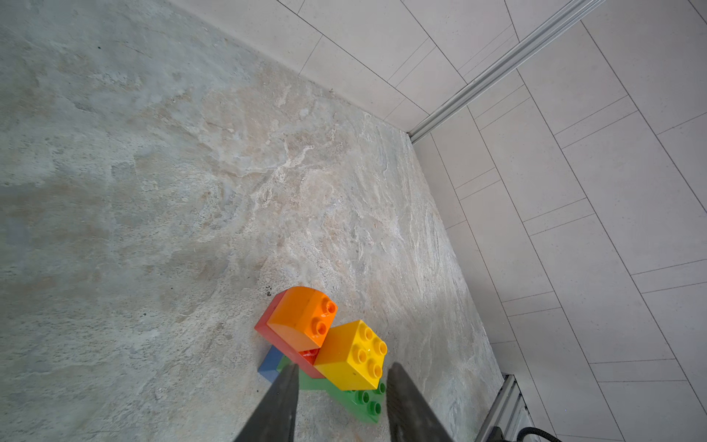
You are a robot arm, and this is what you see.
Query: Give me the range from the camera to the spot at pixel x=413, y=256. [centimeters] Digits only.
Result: 52.9
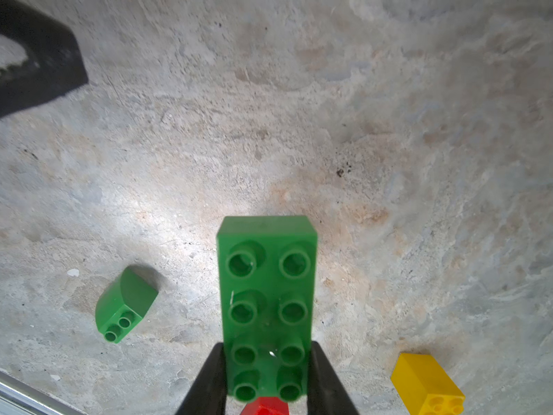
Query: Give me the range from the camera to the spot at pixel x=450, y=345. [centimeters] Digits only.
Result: 22.5
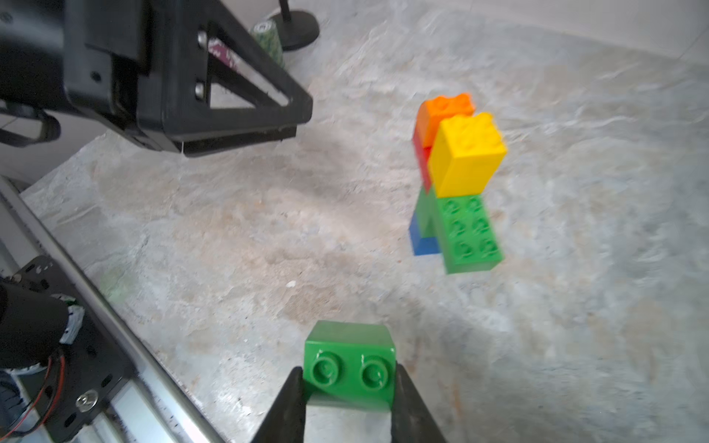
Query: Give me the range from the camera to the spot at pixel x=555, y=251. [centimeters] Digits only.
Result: 26.1
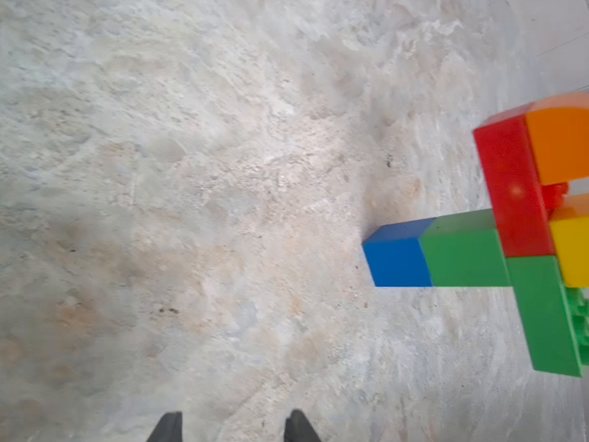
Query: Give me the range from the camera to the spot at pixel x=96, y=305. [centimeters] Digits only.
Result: 11.1
